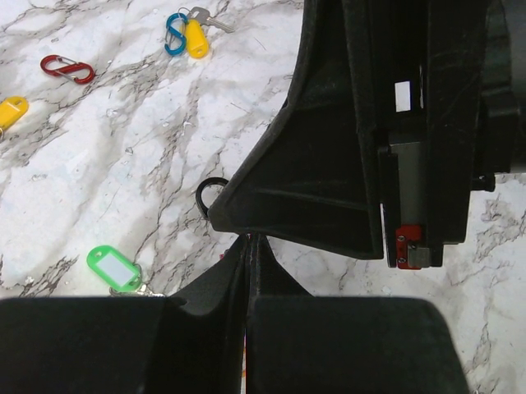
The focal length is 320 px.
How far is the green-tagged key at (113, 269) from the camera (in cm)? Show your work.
Real span ≈ 2.3 cm
Edge pixels: (105, 280), (124, 256)
Span in the image = √((124 - 105)² + (280 - 256)²) = 31 px
Depth = focal length · real span / span in the image = 320 · 2.3 / 31 = 23.7 cm
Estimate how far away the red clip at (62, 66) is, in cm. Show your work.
Real span ≈ 5.3 cm
Edge pixels: (42, 60), (92, 77)
Span in the image = √((92 - 42)² + (77 - 60)²) = 53 px
Depth = focal length · real span / span in the image = 320 · 5.3 / 53 = 32.0 cm
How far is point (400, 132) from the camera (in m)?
0.089
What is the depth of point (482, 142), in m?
0.082
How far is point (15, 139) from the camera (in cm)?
28.8
